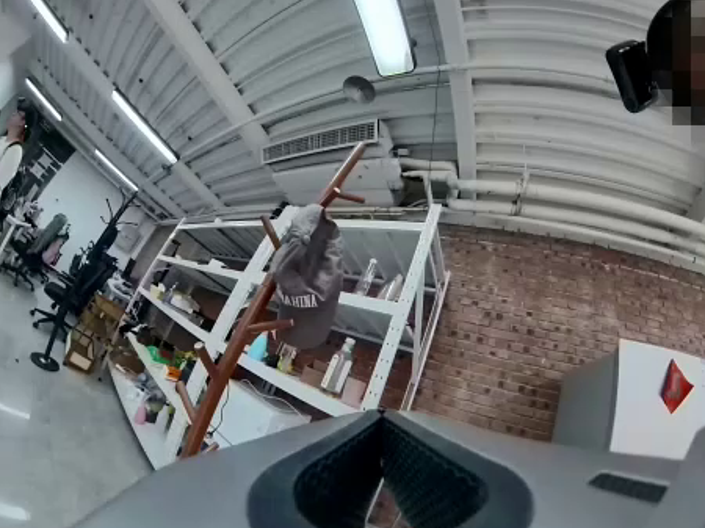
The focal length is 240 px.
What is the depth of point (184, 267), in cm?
178.9
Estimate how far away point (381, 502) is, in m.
1.126
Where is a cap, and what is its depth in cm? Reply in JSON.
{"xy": [307, 257], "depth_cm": 39.3}
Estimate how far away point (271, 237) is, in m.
0.462
